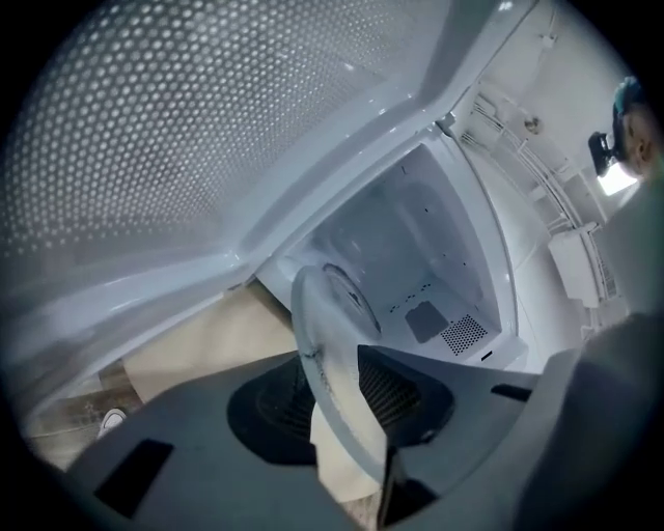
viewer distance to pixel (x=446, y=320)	25.7 centimetres
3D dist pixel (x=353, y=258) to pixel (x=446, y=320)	25.9 centimetres
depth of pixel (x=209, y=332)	9.6 centimetres
